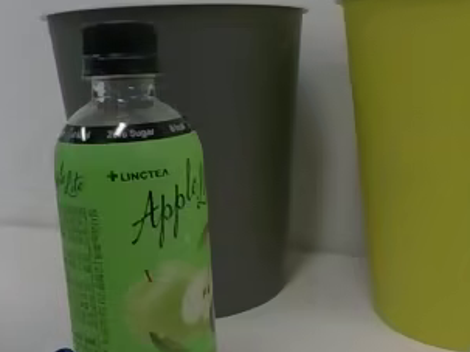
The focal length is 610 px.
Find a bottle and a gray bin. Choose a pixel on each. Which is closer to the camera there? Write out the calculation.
Bottle: pixel (129, 185), depth ~ 23.3 cm
Gray bin: pixel (238, 81), depth ~ 41.3 cm
Compare the depths: 23.3 < 41.3
Answer: bottle
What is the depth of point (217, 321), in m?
0.455
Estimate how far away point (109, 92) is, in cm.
24.4
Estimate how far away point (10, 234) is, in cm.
70.4
